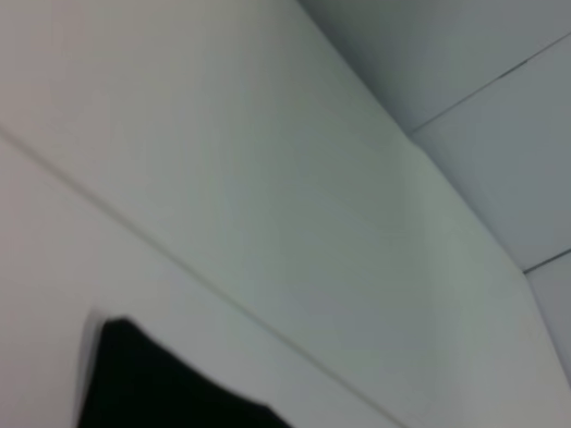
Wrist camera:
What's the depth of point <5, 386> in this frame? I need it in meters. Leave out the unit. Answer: 0.247
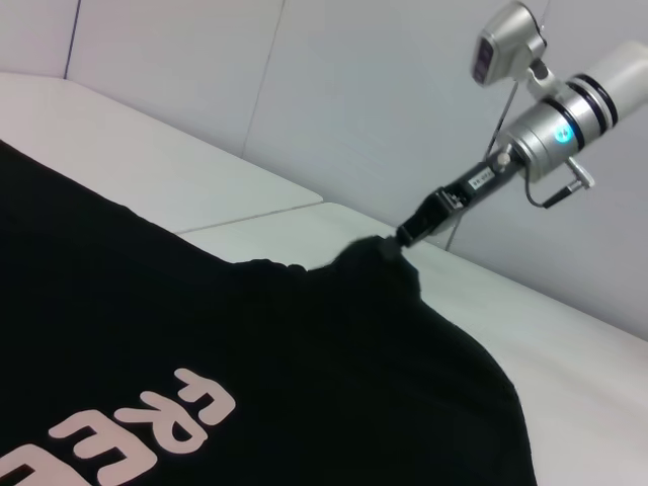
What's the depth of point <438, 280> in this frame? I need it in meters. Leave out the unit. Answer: 0.739
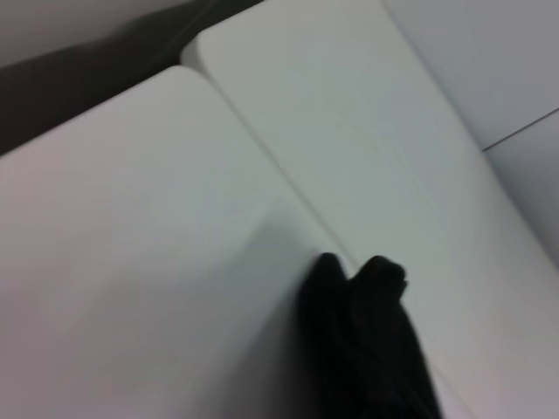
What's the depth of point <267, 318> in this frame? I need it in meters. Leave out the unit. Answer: 0.268
